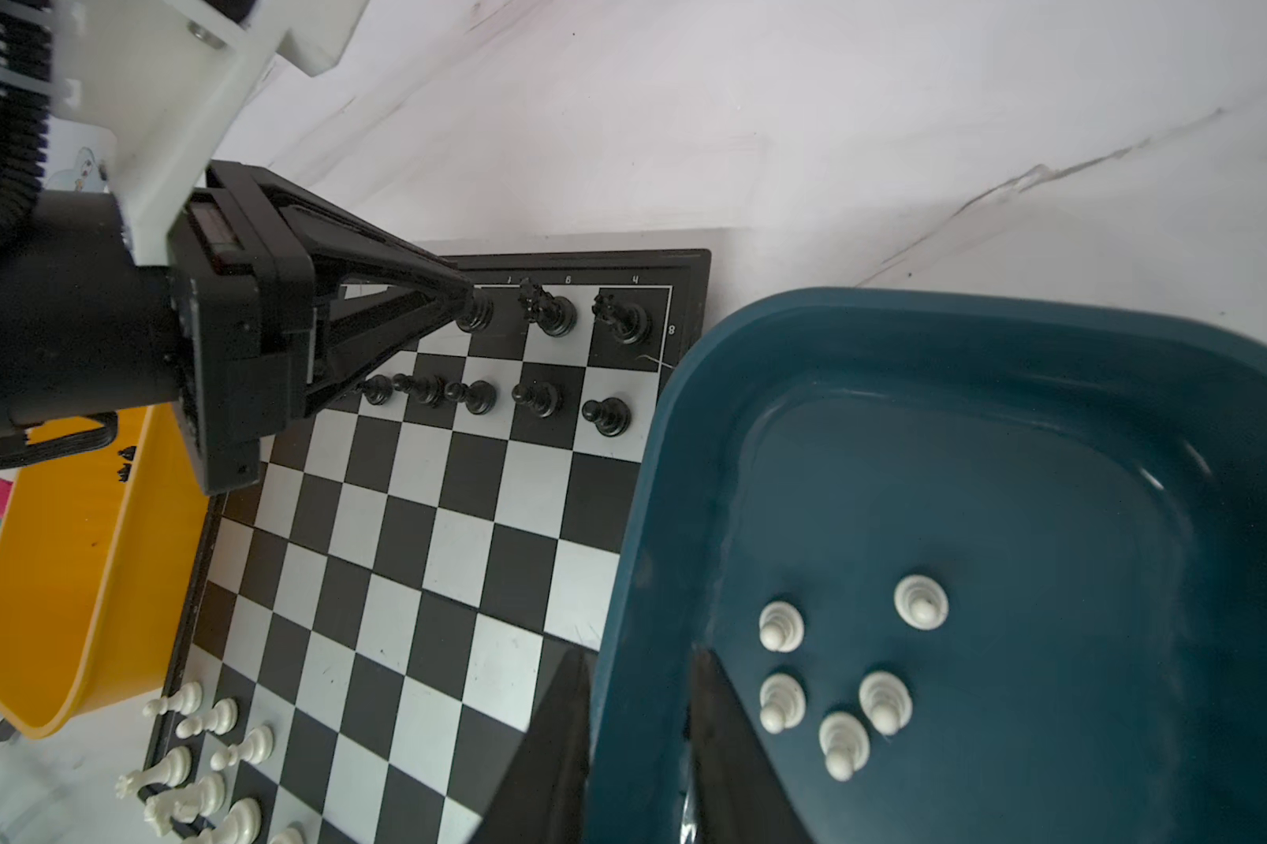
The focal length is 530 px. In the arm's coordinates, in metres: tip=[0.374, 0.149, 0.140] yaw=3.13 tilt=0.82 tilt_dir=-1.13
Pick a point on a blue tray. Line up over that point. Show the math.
Blue tray: pixel (1138, 488)
Spot straight below the gripper: (765, 595)
Offset right in the picture: about 0.116 m
Offset up in the picture: about 0.034 m
Picture right, in the arm's axes = (cos(yaw), sin(yaw)) = (cos(3.13), sin(3.13)) = (-1.000, 0.012)
Picture up, in the arm's axes = (-sin(yaw), cos(yaw)) = (-0.012, -1.000)
Move = offset right * picture right + offset up * picture up = 0.116 * (-1.000, 0.012) + 0.034 * (-0.012, -1.000) = (-0.116, -0.033) m
Target = tip + move = (0.374, 0.149) + (-0.116, -0.033) = (0.258, 0.116) m
Length of the move = sqrt((-0.116)^2 + (-0.033)^2) = 0.121 m
Lined up to begin with (within 0.02 m)? 0.121 >= 0.02, so no
